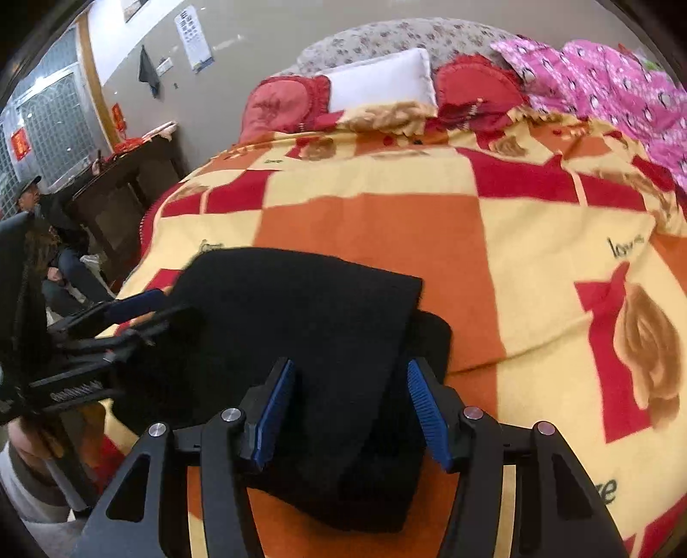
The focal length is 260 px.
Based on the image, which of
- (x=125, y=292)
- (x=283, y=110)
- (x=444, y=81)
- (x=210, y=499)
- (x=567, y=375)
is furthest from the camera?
(x=283, y=110)

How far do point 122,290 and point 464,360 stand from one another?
1.561 ft

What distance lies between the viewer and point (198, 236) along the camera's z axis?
335 millimetres

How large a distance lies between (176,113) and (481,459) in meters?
2.072

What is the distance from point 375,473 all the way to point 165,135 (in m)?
2.030

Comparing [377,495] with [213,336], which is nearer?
[377,495]

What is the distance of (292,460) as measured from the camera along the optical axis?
0.317 feet

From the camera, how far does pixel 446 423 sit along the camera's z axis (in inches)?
2.77

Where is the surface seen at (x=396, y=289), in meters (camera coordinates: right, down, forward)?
(0.024, -0.003, 0.130)

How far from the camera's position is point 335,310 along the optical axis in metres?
0.134

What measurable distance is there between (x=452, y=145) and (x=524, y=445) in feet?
2.362

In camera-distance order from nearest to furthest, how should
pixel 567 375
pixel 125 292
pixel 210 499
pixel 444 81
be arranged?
pixel 210 499, pixel 567 375, pixel 125 292, pixel 444 81

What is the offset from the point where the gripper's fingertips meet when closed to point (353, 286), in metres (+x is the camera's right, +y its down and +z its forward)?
(0.002, -0.041, 0.008)

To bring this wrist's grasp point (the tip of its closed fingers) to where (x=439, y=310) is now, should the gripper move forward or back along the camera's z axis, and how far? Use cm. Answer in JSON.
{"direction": "forward", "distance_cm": 5.1}

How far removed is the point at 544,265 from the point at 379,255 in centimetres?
14.8

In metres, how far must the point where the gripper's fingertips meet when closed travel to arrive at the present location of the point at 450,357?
0.064

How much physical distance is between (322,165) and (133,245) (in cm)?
233.3

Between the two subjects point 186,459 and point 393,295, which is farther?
point 393,295

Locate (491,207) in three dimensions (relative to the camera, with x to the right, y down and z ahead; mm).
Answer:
(137, -84, 215)

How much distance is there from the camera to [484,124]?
524mm

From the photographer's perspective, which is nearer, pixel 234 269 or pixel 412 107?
pixel 234 269

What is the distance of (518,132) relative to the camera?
1.633 ft

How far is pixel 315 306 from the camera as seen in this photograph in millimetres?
138

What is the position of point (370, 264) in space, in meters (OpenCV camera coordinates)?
(0.019, -0.026, 0.216)

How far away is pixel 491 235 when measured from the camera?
20.7cm

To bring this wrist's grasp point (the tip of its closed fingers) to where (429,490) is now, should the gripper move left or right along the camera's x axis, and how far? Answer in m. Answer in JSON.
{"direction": "right", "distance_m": 0.040}

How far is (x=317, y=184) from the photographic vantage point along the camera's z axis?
277mm
